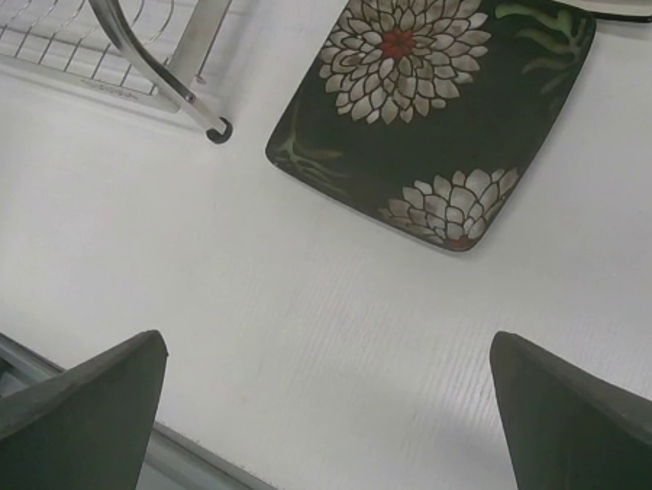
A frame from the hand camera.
**Question:** Please determine how far apart the spot at pixel (546, 60) and the spot at pixel (64, 396) are.
(1) 23 centimetres
(2) 68 centimetres
(3) 40 centimetres
**Answer:** (3) 40 centimetres

**Question:** Hey, which is nearer the camera, the spot at pixel (357, 450) or the spot at pixel (22, 92)?
(1) the spot at pixel (357, 450)
(2) the spot at pixel (22, 92)
**Answer:** (1) the spot at pixel (357, 450)

**Question:** Which one is closer to the lens, the spot at pixel (546, 60) or the spot at pixel (64, 396), in this image?
(1) the spot at pixel (546, 60)
(2) the spot at pixel (64, 396)
**Answer:** (2) the spot at pixel (64, 396)

**Question:** Work out how far the spot at pixel (620, 254) is from the camera's viewpoint.
(1) 36 centimetres
(2) 25 centimetres
**Answer:** (1) 36 centimetres

**Question:** i need the depth for the spot at pixel (502, 325)
(1) 38 centimetres
(2) 25 centimetres
**Answer:** (1) 38 centimetres

**Question:** Can you tell how far the spot at pixel (131, 379) is from the camera?
(1) 20 centimetres
(2) 13 centimetres
(3) 31 centimetres
**Answer:** (2) 13 centimetres

**Question:** Give an estimate of the distance between the spot at pixel (502, 325) and the spot at pixel (357, 450).
(1) 74 centimetres
(2) 24 centimetres
(3) 13 centimetres
(4) 42 centimetres
**Answer:** (3) 13 centimetres

**Question:** I'd like to know the distance between the spot at pixel (620, 254) and the spot at pixel (131, 379).
(1) 34 centimetres
(2) 71 centimetres
**Answer:** (1) 34 centimetres

